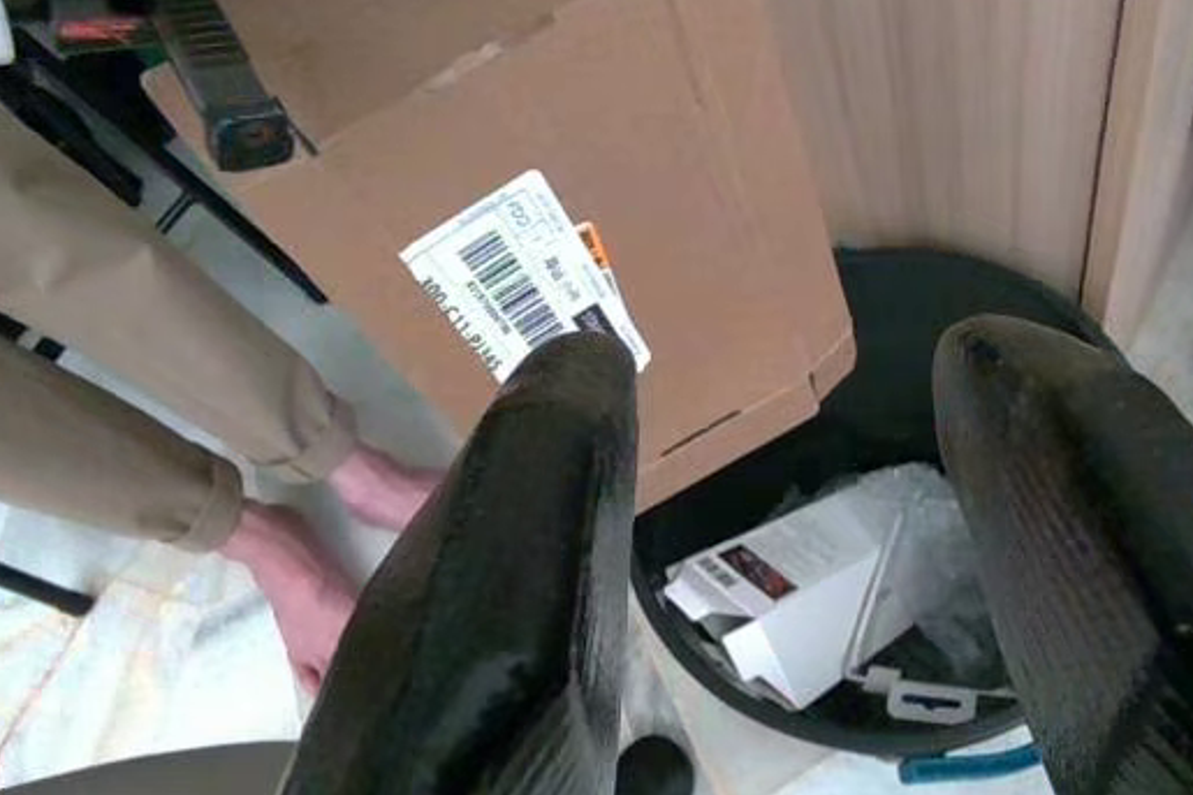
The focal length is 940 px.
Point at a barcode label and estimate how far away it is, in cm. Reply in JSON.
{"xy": [522, 276], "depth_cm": 29.0}
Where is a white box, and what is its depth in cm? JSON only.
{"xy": [779, 589], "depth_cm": 58.3}
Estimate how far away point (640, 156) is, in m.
0.283
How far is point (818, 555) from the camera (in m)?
0.601
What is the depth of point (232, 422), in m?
0.749
